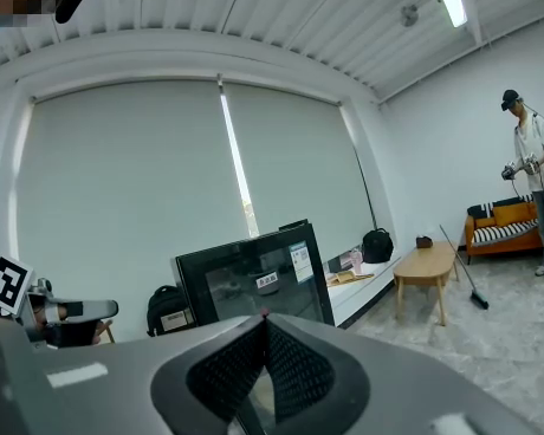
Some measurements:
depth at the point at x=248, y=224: 1.43 metres
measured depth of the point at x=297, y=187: 1.72 metres
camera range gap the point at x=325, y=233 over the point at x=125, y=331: 0.94 metres
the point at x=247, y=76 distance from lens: 1.60 metres
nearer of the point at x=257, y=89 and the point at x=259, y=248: The point at x=259, y=248
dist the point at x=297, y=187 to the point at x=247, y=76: 1.28 metres
